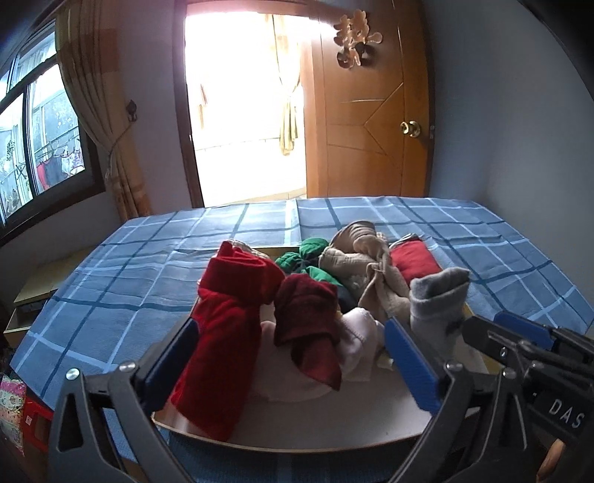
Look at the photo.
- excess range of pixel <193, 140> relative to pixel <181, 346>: 36.8 inches.
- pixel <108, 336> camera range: 8.3 inches.
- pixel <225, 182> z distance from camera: 96.5 inches.
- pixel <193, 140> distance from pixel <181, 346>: 48.5 inches.
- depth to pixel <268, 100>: 87.6 inches.
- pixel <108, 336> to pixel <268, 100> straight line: 109.3 inches.
